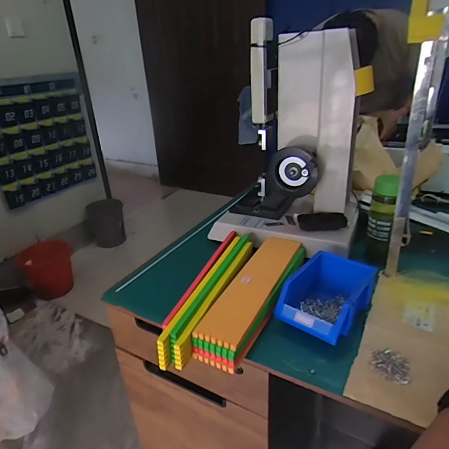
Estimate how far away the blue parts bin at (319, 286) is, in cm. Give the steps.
Edges: (344, 258), (308, 334)
Physical size ~ 16.3 cm
Size in pixels = sqrt((344 - 308)**2 + (334 - 258)**2) = 84 px
Focal length ~ 350 px
Depth = focal length * physical size / size in pixels = 350 * 16.3 / 84 = 67.9 cm
